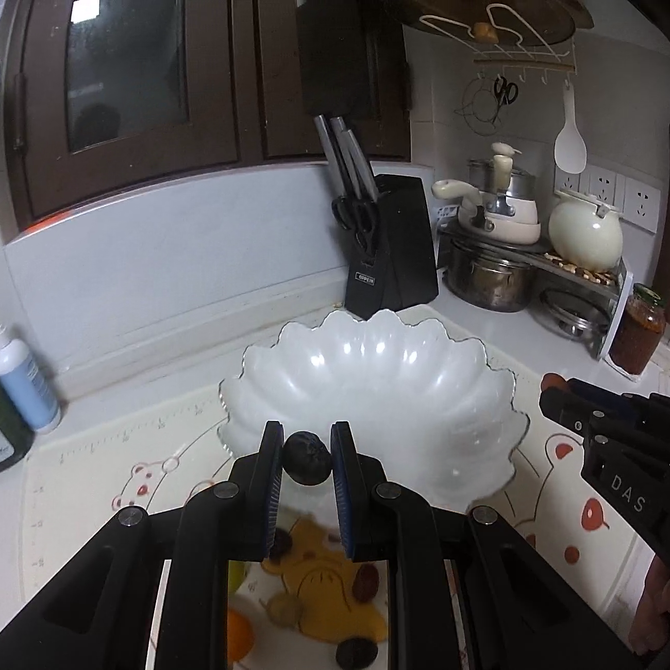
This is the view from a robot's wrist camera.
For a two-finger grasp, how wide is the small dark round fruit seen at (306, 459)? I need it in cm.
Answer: 2.2 cm
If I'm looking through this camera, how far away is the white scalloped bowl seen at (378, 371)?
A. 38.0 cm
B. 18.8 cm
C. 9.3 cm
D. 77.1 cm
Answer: A. 38.0 cm
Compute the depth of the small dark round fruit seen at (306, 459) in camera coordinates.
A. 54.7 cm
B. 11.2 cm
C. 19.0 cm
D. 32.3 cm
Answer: B. 11.2 cm
